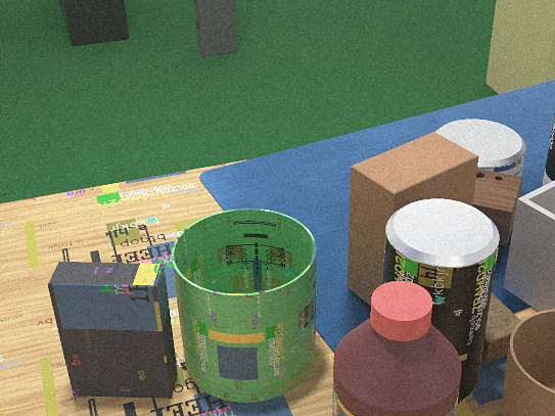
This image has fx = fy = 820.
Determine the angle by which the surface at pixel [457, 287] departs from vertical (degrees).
0°
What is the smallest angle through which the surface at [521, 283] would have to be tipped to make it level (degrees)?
90°
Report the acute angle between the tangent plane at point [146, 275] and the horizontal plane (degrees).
0°
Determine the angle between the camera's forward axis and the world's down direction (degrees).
56°
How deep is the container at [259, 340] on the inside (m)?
0.085 m
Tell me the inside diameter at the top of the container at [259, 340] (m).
0.087 m
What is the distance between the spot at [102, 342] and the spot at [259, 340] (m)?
0.096 m
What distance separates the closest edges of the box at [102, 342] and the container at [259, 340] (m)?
0.006 m
